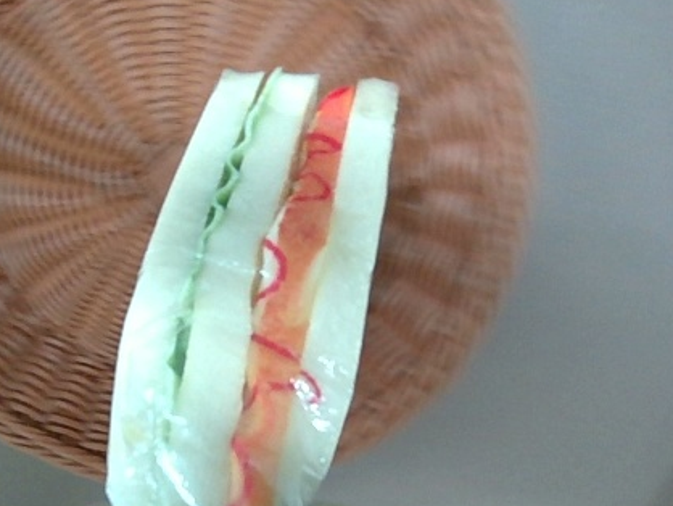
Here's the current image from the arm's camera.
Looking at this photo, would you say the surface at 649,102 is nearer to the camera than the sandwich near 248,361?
nope
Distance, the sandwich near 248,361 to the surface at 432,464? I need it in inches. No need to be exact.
about 10 inches
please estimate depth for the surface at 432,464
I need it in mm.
about 350 millimeters
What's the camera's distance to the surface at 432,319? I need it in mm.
about 281 millimeters
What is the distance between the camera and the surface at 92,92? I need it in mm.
about 284 millimeters
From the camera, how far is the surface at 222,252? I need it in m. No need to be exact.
about 0.12 meters
